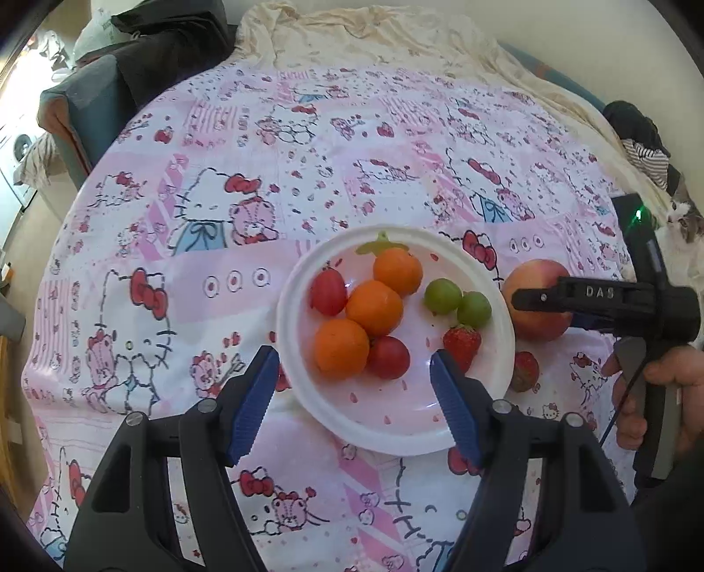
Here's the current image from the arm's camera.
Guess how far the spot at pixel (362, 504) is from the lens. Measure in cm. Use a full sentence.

The spot at pixel (362, 504) lies at roughly 14.2 centimetres from the camera.

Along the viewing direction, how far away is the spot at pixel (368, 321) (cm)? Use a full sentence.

The spot at pixel (368, 321) is at a depth of 19.0 centimetres.

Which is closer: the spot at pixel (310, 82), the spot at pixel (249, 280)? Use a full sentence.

Between the spot at pixel (310, 82) and the spot at pixel (249, 280), the one that comes first in depth is the spot at pixel (249, 280).

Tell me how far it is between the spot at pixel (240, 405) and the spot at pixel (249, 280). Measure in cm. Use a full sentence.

The spot at pixel (240, 405) and the spot at pixel (249, 280) sit about 14.9 centimetres from each other.

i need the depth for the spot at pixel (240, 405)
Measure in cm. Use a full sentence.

From the lens, the spot at pixel (240, 405) is about 7.5 centimetres away.

